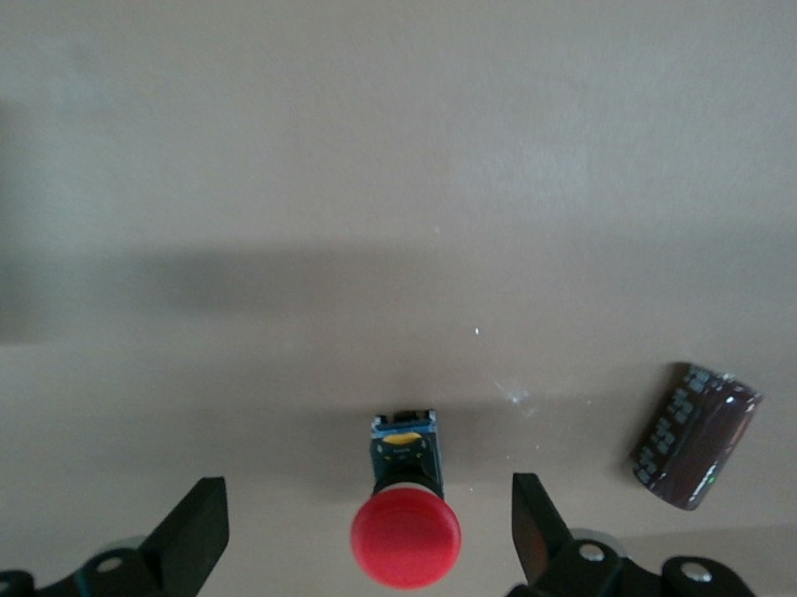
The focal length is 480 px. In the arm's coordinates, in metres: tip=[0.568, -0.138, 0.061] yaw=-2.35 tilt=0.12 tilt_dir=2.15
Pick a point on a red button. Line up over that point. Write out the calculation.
Red button: pixel (405, 537)
Going straight down, the gripper lands at: (380, 427)
Gap right in the image: about 0.011 m
Gap up in the image: about -0.020 m
Image right, in the arm's axes = (cos(yaw), sin(yaw)) = (cos(-2.35), sin(-2.35)) = (-0.703, -0.711)
Image up, in the arm's axes = (-sin(yaw), cos(yaw)) = (0.711, -0.703)
Move = gap right * image right + gap up * image up = 0.011 * (-0.703, -0.711) + (-0.020) * (0.711, -0.703) = (-0.022, 0.006) m
Target = tip + move = (0.568, -0.138) + (-0.022, 0.006) = (0.546, -0.132) m
Distance to move = sqrt((-0.022)^2 + 0.006^2) = 0.023 m
Lined up already (within 0.02 m)? 0.023 >= 0.02, so no
